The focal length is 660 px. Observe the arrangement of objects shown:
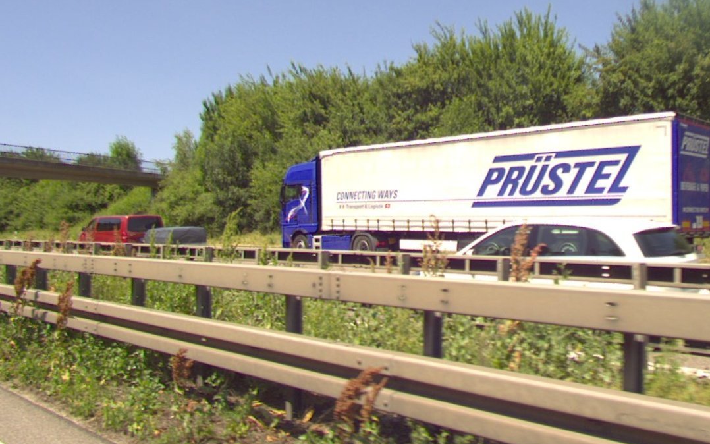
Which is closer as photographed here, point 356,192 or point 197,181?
point 356,192

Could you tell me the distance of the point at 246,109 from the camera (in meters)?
50.9

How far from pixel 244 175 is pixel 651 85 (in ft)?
96.0

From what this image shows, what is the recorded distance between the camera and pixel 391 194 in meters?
22.3

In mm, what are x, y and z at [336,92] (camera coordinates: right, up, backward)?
(-1133, 8283, -43781)

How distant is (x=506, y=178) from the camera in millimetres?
18679

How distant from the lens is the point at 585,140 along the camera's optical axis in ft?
55.1

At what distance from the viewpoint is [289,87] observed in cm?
4457

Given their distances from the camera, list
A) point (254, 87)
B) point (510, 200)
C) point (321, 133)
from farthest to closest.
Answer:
point (254, 87) → point (321, 133) → point (510, 200)

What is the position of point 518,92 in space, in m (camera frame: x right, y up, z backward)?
(8.25, 6.37, -32.39)

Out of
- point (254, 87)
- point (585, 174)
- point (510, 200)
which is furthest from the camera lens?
point (254, 87)

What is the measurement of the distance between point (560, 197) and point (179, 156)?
46.8 m

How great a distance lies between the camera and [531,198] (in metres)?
18.1

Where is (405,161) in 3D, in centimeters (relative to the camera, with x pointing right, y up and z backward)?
(170, 195, -2181)

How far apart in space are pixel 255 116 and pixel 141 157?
100 feet

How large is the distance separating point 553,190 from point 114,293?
11.6 metres

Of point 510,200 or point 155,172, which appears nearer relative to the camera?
point 510,200

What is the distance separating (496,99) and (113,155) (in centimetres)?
5175

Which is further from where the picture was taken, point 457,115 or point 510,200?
point 457,115

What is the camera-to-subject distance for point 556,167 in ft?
57.4

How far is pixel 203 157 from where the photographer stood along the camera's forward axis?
162 feet

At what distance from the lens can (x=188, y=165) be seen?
194 feet

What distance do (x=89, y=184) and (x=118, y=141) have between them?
14313mm
